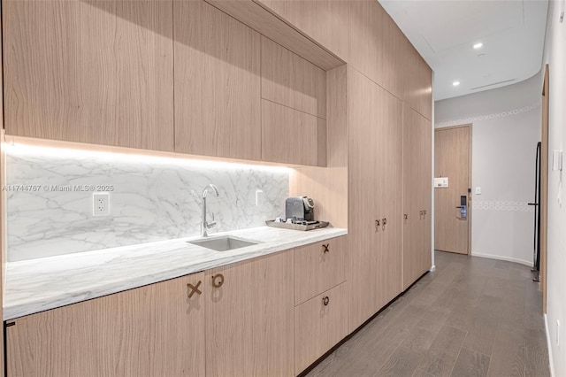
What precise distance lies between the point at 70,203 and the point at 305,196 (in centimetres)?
167

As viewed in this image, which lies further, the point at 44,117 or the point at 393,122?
the point at 393,122

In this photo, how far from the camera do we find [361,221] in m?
2.34

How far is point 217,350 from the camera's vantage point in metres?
1.28

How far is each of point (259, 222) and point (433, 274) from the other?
2.97 meters

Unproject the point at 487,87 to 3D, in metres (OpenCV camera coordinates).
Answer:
(3.56, -1.76, 4.67)

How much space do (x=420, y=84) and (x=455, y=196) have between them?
8.39 feet

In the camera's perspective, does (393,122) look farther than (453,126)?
No

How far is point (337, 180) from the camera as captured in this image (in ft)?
7.34

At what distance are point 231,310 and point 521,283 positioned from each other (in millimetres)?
4048

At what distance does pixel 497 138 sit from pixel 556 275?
12.6 ft

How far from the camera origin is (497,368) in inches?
73.7

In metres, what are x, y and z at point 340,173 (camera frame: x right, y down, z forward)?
(0.48, -0.13, 2.21)

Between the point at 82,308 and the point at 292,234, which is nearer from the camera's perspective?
the point at 82,308

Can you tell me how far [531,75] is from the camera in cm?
423

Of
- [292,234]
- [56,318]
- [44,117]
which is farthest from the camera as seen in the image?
[292,234]

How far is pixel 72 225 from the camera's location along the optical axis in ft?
4.33

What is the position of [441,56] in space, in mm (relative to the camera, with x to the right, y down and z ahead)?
(2129, -1773, 3607)

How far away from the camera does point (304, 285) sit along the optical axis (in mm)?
1762

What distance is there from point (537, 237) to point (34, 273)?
5.57 meters

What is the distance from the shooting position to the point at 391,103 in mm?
2844

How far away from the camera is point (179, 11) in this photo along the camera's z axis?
140 centimetres

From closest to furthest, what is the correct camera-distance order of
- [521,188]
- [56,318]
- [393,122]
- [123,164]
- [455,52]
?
[56,318] → [123,164] → [393,122] → [455,52] → [521,188]
